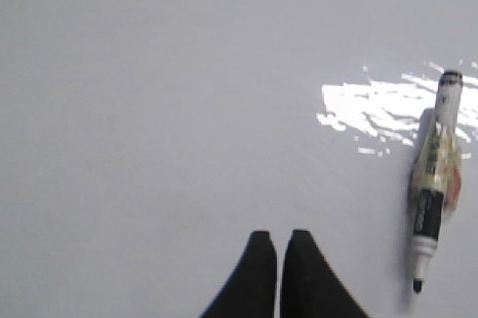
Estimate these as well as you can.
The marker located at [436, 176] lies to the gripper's right.
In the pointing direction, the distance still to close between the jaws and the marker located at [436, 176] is 0.171 m.
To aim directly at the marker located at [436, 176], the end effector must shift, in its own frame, down.
